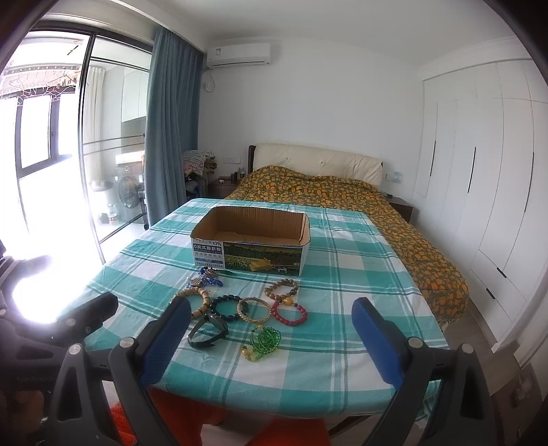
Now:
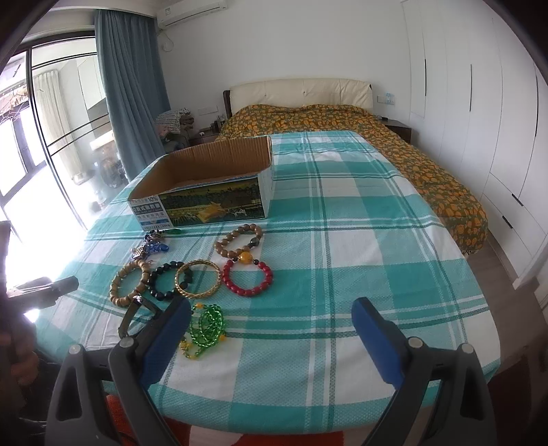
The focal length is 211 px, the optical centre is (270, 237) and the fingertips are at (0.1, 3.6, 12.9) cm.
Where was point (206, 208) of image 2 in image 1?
[258, 261]
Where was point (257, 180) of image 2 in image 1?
[301, 250]
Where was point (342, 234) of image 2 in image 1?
[351, 294]
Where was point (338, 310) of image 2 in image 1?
[348, 338]
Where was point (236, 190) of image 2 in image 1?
[285, 254]
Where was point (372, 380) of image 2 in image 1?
[373, 377]
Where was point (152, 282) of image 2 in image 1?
[213, 306]
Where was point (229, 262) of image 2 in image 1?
[276, 303]
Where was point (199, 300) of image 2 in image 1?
[256, 324]
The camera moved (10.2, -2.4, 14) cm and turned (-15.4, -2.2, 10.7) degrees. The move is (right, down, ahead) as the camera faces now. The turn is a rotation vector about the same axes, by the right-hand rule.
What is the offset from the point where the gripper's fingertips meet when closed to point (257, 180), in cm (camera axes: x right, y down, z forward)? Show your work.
In image 1: (301, 250)
Lens distortion: small
Corrected for the turn = (301, 250) rotated by (15.4, 2.2, -10.7) degrees = (307, 186)
Disparity in x = 307 - 257 = 50 px
Pixels from centre = 307 - 270 = 37 px
Depth = (focal length * move right - pixels from centre * move ahead) / disparity = (211 * 10.2 - 37 * 14) / 50 = (2152.2 - 518) / 50 = 1634.2 / 50 = 32.7 cm
Right of the camera ≈ -2.0 cm
Down from the camera ≈ -9.0 cm
From the fingertips = (right, down, depth) - fingertips = (-2.0, -9.0, 32.7) - (0.1, 3.6, 12.9) = (-2.1, -12.6, 19.8) cm
Between the fingers? no
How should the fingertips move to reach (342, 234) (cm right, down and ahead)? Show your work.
In image 1: (351, 294)
Lens distortion: too large to triangulate
Estimated depth ≈ 31.6 cm
Right of the camera ≈ 11.3 cm
Down from the camera ≈ -0.4 cm
From the fingertips = (right, down, depth) - fingertips = (11.3, -0.4, 31.6) - (0.1, 3.6, 12.9) = (11.2, -4.0, 18.7) cm
Between the fingers? no
